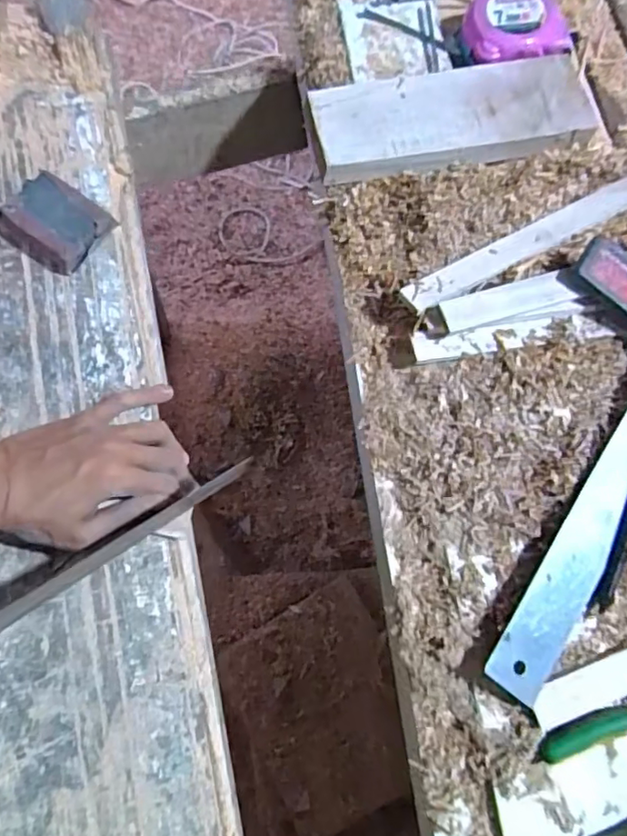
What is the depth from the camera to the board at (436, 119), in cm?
45.6
